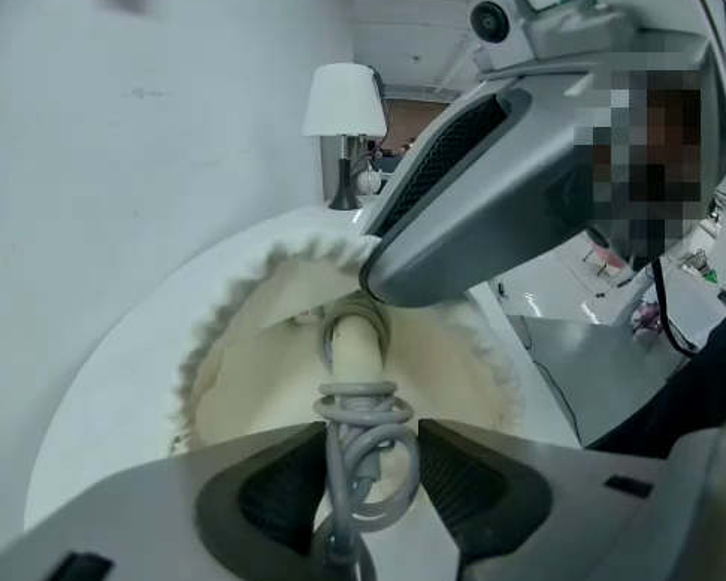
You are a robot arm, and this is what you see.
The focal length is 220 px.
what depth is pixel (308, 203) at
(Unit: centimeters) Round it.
It's 96 centimeters away.
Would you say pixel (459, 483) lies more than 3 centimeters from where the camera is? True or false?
true
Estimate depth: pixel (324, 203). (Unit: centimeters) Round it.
About 68 centimeters from the camera.
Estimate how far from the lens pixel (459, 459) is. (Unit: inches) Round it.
About 2 inches from the camera.
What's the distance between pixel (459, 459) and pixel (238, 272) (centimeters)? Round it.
It comes to 9 centimeters.
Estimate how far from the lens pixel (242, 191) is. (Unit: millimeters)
Its depth is about 524 millimeters.
